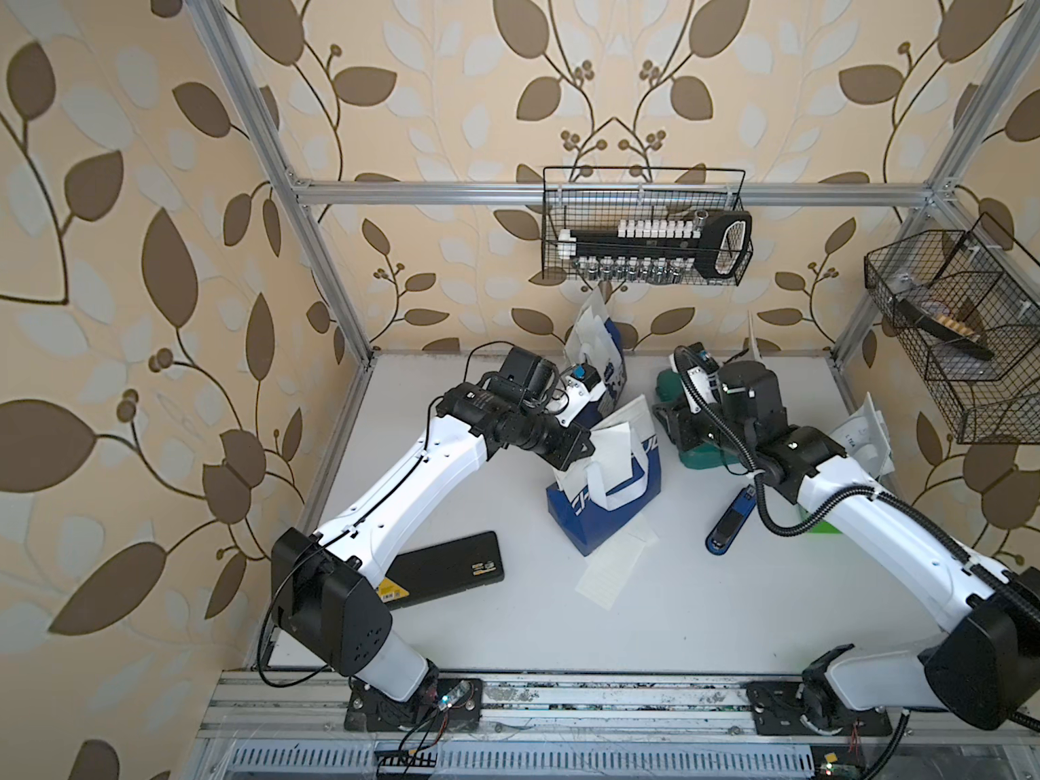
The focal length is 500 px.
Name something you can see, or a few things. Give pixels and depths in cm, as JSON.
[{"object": "blue stapler", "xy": [737, 513], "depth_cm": 92.2}, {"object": "large blue white tote bag", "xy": [594, 335], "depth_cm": 100.8}, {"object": "pale yellow receipt sheet", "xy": [605, 569], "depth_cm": 89.6}, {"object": "dark brush in basket", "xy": [946, 329], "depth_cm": 75.9}, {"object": "black socket tool set", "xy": [711, 243], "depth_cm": 85.3}]
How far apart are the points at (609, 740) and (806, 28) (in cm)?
109.8
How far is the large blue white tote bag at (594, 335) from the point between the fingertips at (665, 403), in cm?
26.6
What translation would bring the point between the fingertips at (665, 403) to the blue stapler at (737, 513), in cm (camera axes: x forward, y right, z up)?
11.7, 15.5, -20.3
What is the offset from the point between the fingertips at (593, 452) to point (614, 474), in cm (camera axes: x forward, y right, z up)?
0.8, 3.3, -3.6
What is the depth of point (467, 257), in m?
1.062
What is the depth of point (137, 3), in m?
0.653
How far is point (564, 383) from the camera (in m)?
0.692
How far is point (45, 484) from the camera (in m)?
0.526
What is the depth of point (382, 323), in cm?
120.6
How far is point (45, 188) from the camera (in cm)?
52.3
